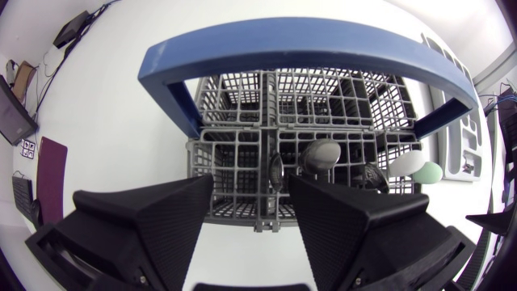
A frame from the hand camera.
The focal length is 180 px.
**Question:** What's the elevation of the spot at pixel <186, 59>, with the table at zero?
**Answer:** 211 millimetres

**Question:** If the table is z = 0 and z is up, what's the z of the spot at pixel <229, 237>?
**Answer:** 0 millimetres

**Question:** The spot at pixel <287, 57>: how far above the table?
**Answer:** 213 millimetres

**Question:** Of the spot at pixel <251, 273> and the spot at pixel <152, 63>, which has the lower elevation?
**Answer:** The spot at pixel <251, 273>

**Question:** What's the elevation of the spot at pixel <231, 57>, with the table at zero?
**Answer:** 213 millimetres

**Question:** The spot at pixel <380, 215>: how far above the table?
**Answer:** 212 millimetres

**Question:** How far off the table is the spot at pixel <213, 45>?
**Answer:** 213 millimetres

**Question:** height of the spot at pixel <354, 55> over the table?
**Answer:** 217 millimetres

